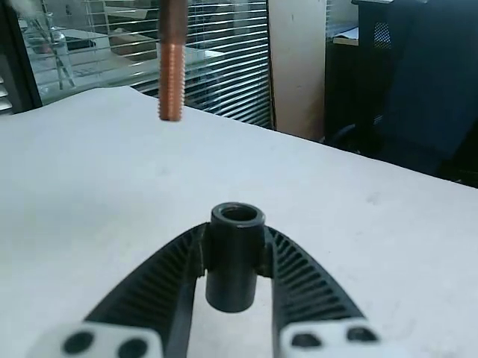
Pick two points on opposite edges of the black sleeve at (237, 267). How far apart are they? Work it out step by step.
Real span ≈ 4.2 cm
Edges: (237, 203), (237, 312)
Apparent span = 312 − 203 = 109 px
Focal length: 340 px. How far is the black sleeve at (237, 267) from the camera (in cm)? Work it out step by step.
Depth = focal length × real span / apparent span = 340 × 4.2 / 109 = 13.1 cm
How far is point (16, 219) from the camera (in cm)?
33.4
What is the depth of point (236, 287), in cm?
12.5
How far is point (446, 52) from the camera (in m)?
0.550
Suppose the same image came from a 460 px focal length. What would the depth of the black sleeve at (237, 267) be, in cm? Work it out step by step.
Depth = focal length × real span / apparent span = 460 × 4.2 / 109 = 17.7 cm
